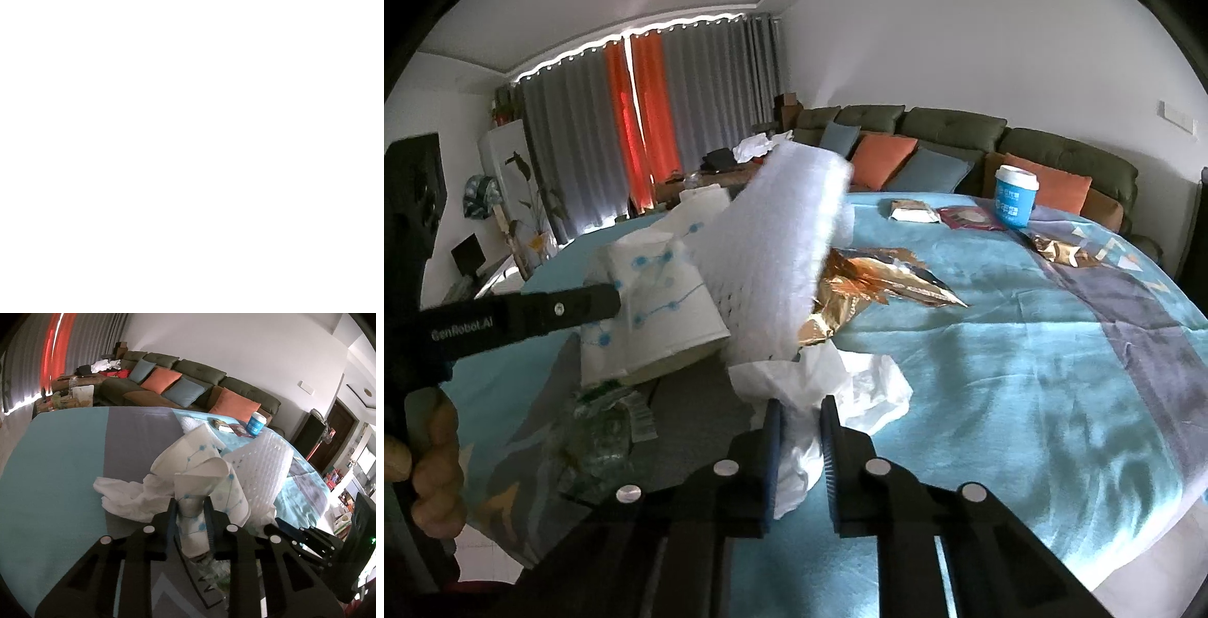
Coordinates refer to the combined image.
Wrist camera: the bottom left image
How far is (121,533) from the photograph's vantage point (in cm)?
11.4

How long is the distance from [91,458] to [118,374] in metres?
2.45

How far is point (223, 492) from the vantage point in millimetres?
110

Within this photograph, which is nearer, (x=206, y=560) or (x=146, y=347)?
(x=206, y=560)

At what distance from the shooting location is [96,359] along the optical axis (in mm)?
2151

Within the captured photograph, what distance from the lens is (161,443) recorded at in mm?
243

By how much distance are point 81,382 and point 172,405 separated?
4.875 ft

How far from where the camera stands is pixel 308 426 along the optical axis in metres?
1.08

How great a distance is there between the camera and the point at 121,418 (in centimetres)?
26.0

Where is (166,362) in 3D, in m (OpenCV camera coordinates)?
(-0.340, -1.471, 1.673)

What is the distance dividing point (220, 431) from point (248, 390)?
4.253 feet

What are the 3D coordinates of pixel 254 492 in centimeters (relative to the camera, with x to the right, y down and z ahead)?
(6.3, 2.7, 12.8)

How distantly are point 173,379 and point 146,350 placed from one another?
1.47m

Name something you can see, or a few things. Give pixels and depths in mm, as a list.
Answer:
- crushed paper cup (199, 491): 103 mm
- crumpled white tissue (132, 498): 130 mm

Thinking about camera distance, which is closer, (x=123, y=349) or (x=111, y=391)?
(x=111, y=391)

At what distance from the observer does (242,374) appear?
56.63 inches

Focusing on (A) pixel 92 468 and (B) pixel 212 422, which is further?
(B) pixel 212 422

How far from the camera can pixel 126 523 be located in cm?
12.4
